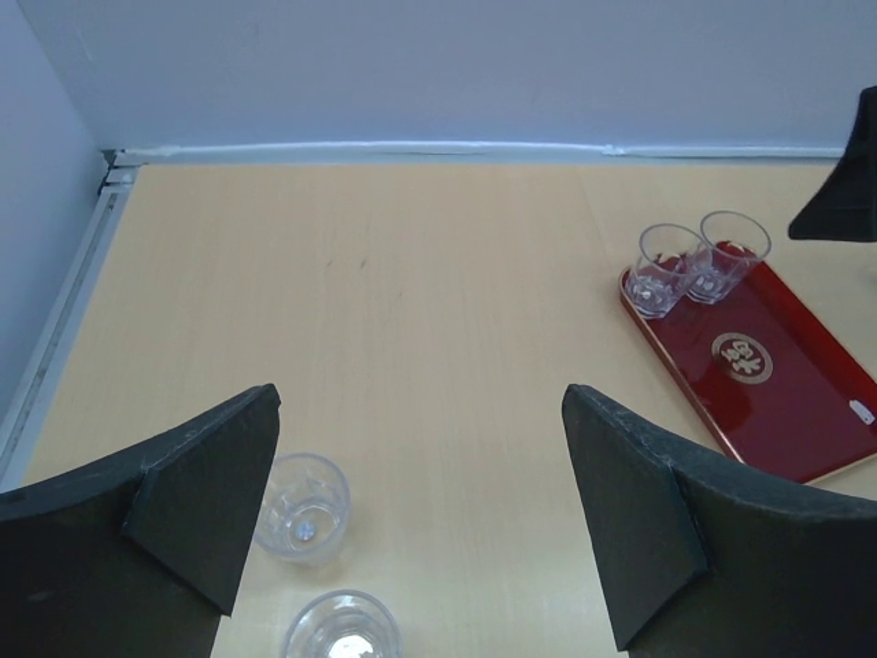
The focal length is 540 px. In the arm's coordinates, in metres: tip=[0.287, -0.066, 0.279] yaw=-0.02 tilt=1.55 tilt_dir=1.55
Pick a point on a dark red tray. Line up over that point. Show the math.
Dark red tray: pixel (784, 398)
Where the gripper would land: (412, 605)
Gap right in the image ~ 0.323 m
Gap up in the image ~ 0.164 m
Image right, in the arm's axes = (cos(yaw), sin(yaw)) = (cos(-0.02), sin(-0.02)) = (1.000, -0.020)
Image up, in the arm's axes = (-sin(yaw), cos(yaw)) = (0.020, 1.000)
Move = gap right * image right + gap up * image up = 0.323 * (1.000, -0.020) + 0.164 * (0.020, 1.000) = (0.326, 0.158) m
New position = tip + move = (0.287, -0.066) + (0.326, 0.158) = (0.613, 0.092) m
Length of the move = sqrt(0.326**2 + 0.158**2) = 0.362 m
Lined up already (within 0.02 m)? 0.362 >= 0.02, so no
